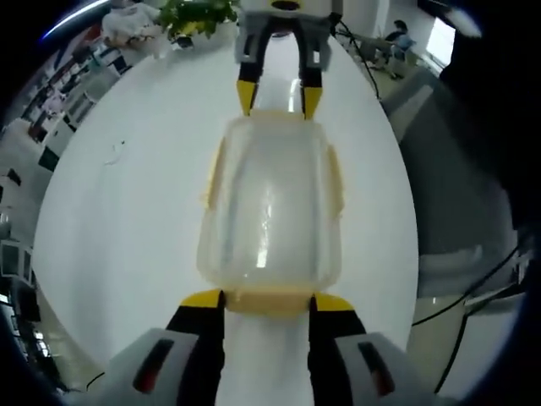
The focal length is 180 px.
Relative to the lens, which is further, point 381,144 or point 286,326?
point 381,144

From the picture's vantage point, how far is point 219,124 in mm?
282

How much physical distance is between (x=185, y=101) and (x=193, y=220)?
29.2 centimetres

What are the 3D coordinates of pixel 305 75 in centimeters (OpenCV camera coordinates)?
(3.8, -13.6, 14.2)

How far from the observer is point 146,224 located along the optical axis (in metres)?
0.222

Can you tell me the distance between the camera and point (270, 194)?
0.210 metres

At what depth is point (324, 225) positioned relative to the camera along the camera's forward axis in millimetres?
198

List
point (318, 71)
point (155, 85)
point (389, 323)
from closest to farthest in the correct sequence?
point (318, 71) → point (389, 323) → point (155, 85)

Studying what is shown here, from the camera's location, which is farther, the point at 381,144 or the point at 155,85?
the point at 155,85

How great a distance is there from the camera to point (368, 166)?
0.246 meters

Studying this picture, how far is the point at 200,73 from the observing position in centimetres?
37.8

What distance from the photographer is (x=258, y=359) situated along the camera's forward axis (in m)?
0.158

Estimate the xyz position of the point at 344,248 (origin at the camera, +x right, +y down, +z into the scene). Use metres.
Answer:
(0.094, 0.048, 0.204)

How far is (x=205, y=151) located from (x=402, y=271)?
1.136 ft

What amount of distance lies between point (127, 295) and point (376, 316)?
354mm

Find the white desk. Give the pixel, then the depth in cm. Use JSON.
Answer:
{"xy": [127, 211], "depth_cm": 23.1}

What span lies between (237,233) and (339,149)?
201 mm

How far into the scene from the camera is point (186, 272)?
198 mm

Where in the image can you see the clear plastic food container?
[270, 211]
